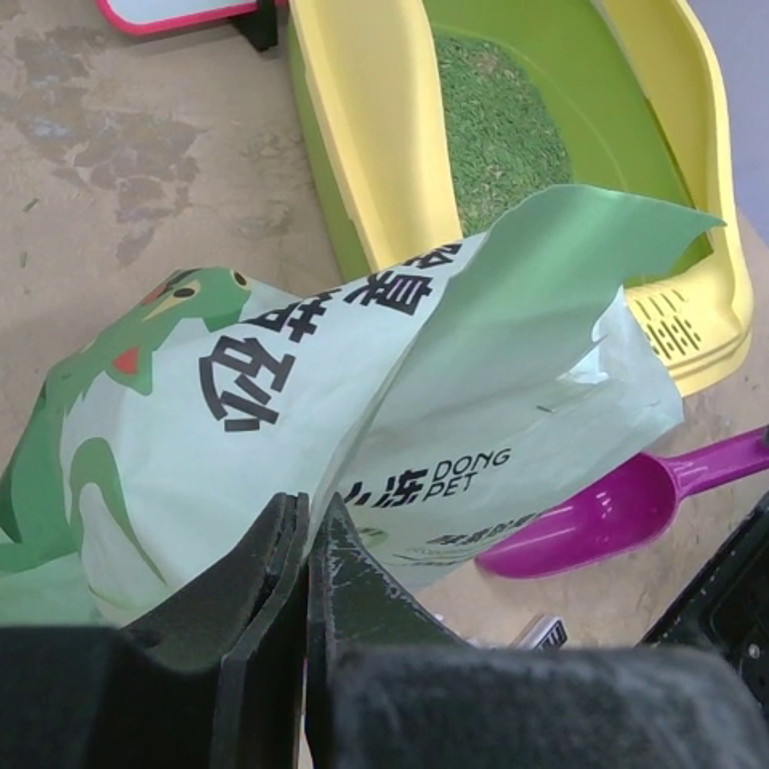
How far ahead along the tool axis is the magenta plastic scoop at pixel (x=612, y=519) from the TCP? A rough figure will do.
Roughly 14 centimeters ahead of the tips.
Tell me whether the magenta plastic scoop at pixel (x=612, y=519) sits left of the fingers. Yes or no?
no
